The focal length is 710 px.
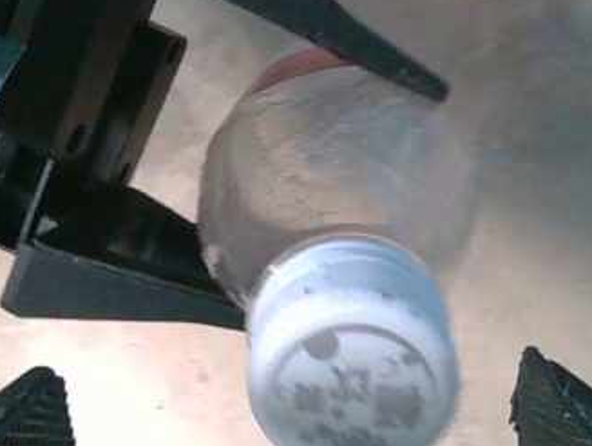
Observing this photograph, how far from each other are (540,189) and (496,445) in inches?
4.47

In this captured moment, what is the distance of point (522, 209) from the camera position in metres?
0.328

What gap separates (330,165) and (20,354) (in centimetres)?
26.4

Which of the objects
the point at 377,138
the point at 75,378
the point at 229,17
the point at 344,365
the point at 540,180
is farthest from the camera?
the point at 229,17

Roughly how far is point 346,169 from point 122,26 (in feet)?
0.205

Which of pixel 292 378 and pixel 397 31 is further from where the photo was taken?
pixel 397 31

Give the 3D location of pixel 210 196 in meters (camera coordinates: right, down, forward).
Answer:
(-0.020, -0.006, 0.171)

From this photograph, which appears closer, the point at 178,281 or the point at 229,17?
the point at 178,281

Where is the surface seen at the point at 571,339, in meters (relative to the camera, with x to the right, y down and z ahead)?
(0.118, 0.049, 0.311)

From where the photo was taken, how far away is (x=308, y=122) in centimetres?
16.0

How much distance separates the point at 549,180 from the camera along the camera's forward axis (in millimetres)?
328

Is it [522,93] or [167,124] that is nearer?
[522,93]

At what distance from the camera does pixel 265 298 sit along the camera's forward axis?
0.108 m

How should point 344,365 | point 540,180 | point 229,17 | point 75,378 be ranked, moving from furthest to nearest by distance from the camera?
point 229,17 > point 75,378 > point 540,180 > point 344,365

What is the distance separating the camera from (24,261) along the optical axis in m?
0.163

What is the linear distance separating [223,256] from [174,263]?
0.022 m

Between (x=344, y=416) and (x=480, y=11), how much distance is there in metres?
0.300

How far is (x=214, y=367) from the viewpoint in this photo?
338 mm

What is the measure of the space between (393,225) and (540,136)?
21.3cm

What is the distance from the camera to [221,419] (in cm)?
33.2

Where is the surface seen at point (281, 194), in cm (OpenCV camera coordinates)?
(-0.3, -0.6, 15.7)

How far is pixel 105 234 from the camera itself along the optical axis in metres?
0.183

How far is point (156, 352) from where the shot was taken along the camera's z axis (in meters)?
0.346
